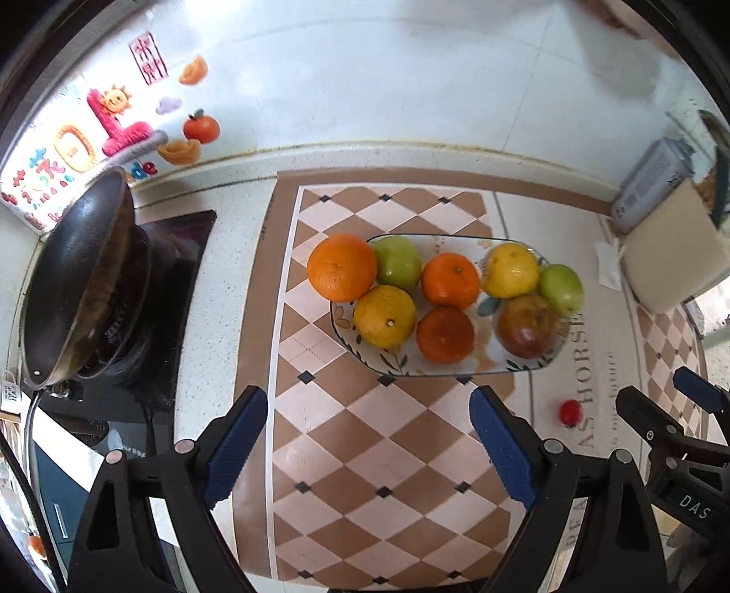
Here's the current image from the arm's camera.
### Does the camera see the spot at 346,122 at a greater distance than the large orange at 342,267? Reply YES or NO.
YES.

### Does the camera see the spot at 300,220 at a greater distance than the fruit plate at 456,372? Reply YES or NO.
YES.

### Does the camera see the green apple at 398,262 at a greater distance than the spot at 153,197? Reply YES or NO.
NO.

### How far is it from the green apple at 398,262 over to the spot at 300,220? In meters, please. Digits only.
0.168

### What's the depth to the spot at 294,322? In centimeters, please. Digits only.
30.8

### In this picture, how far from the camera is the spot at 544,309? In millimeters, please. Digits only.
237

